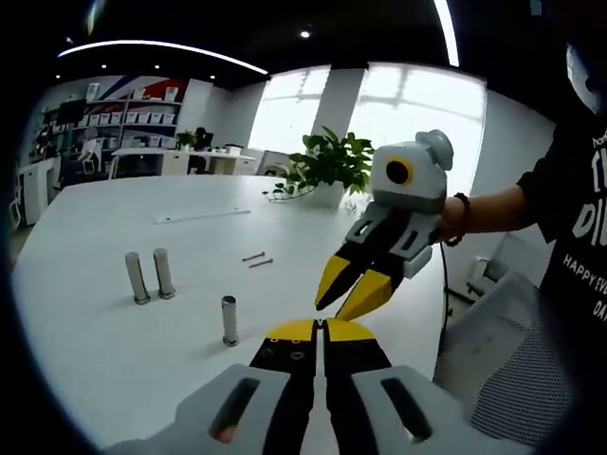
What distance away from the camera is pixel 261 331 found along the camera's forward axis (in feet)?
0.690

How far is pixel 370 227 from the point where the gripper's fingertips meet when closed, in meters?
0.107

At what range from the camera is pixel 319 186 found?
2.837 ft

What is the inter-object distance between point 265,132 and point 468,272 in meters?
4.361

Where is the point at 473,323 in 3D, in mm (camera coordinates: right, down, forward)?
(242, 142, 210)

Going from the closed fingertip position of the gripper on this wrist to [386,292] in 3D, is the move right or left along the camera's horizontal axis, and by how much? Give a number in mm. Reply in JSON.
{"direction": "right", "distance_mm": 51}

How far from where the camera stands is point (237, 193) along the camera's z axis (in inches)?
29.85

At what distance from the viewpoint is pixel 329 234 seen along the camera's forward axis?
58.1 cm

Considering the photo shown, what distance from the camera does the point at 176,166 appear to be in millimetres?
2240

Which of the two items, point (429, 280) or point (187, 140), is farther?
point (187, 140)

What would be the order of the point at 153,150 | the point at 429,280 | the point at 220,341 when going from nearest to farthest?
1. the point at 220,341
2. the point at 429,280
3. the point at 153,150

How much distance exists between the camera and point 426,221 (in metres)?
0.166

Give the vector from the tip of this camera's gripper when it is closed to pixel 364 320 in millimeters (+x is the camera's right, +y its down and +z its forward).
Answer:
(70, 75, 155)

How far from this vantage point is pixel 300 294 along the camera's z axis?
0.298 m

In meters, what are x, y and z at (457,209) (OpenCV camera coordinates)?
(0.175, -0.027, 0.201)

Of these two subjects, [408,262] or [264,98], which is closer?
[408,262]

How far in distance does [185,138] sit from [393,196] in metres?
3.562

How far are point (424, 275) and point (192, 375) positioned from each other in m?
0.536

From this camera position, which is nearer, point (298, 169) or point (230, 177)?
point (298, 169)

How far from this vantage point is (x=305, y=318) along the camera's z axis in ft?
0.829

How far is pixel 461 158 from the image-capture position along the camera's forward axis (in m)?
1.815

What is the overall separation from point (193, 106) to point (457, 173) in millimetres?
5899

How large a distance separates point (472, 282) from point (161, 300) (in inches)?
75.23

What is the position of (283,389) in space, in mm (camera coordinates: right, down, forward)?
(-10, 50, 48)

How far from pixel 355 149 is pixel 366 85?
96.35 inches

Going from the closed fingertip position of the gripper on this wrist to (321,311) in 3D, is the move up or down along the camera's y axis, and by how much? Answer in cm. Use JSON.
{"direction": "down", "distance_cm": 5.8}

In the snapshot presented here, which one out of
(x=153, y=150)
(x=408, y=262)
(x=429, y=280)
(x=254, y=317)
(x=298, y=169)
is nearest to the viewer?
(x=408, y=262)
